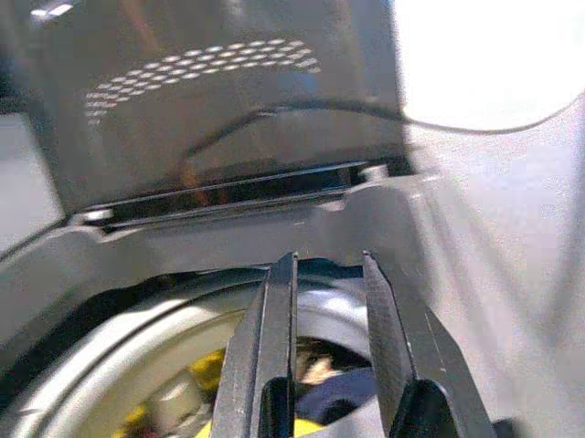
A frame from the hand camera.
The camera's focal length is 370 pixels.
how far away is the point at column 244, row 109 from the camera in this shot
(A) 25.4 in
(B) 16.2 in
(B) 16.2 in
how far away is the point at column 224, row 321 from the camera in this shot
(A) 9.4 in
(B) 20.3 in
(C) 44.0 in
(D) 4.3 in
(B) 20.3 in
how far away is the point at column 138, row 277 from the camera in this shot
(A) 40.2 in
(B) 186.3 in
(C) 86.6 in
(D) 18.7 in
(D) 18.7 in
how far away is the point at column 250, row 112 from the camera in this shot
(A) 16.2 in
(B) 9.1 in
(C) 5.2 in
(A) 16.2 in
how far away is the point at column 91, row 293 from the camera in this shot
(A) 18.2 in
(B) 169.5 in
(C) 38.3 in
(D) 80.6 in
(A) 18.2 in
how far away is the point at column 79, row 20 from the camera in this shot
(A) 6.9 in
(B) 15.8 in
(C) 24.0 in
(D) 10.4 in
(B) 15.8 in
